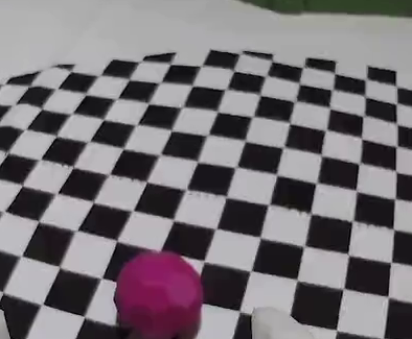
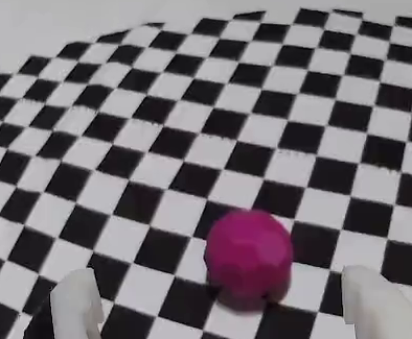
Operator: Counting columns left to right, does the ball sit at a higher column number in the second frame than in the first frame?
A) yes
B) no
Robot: A
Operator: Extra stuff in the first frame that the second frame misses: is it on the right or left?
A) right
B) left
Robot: A
